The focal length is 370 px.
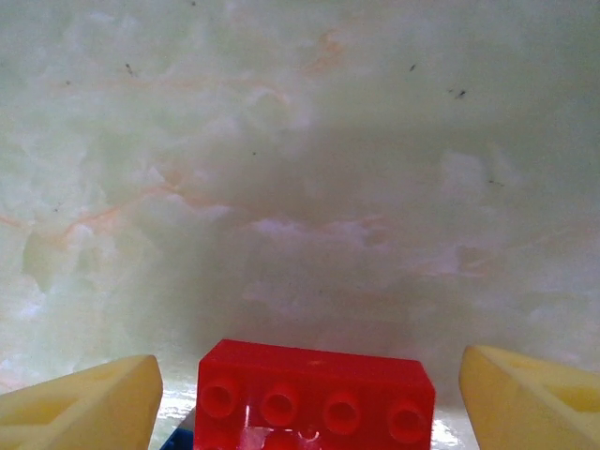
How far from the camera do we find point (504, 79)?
10.8 cm

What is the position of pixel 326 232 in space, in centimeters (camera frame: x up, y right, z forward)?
(-0.2, 0.8, 11.4)

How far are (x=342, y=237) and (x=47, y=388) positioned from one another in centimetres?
8.2

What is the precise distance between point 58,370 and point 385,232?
12.1 centimetres

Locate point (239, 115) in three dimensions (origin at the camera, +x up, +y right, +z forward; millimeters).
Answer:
(35, -20, 117)

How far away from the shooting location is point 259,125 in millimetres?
116

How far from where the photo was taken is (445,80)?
110 mm

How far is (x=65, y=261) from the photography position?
12.4 centimetres

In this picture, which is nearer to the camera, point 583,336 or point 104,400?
point 104,400

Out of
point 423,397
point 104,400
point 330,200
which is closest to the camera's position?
point 104,400

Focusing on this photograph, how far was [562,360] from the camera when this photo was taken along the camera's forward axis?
10.7 cm

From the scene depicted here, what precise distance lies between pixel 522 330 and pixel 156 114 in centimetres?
13.4

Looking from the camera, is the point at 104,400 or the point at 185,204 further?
the point at 185,204

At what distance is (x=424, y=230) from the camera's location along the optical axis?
111 millimetres

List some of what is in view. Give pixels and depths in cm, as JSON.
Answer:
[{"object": "shiny red brick", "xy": [314, 395], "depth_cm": 9.7}]

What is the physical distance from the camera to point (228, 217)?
0.118m

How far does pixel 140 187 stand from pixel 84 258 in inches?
1.23

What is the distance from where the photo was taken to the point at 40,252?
0.411 feet
